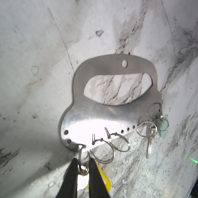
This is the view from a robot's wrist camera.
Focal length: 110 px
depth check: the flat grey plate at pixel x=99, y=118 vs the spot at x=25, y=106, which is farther The flat grey plate at pixel x=99, y=118
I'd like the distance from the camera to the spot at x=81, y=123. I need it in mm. 100 mm
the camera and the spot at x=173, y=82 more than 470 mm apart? No
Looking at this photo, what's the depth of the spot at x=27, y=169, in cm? 7.5 cm
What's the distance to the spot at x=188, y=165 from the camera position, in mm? 298 mm
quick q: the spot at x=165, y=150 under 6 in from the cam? No
